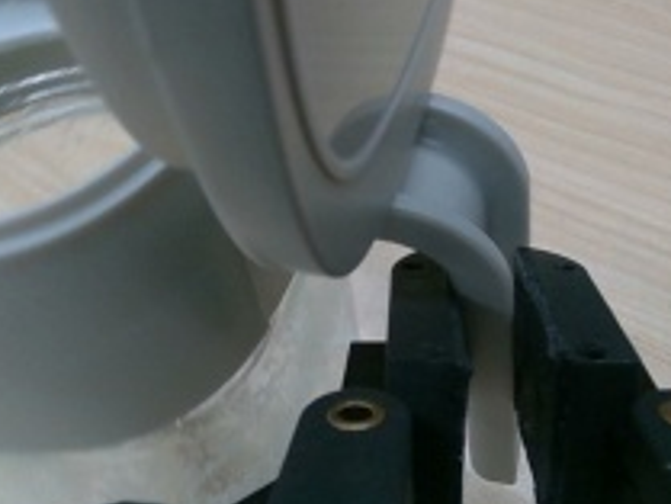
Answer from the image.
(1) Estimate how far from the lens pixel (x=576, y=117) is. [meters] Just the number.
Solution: 0.227
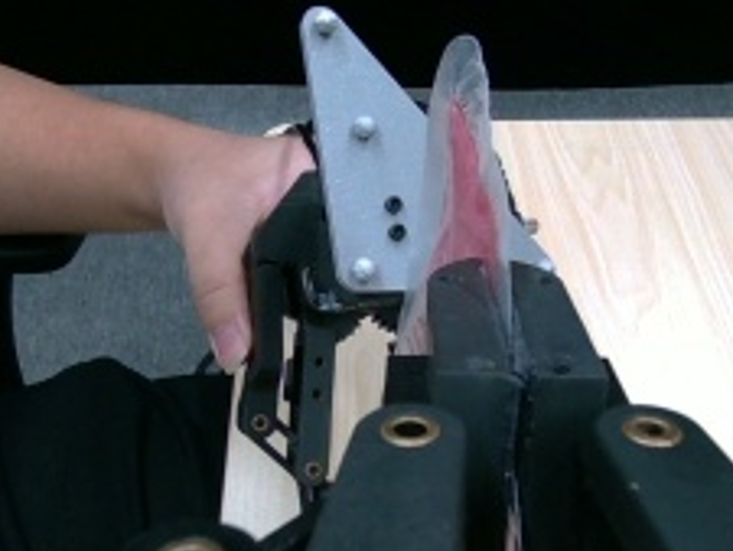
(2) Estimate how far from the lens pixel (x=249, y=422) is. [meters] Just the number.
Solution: 0.224
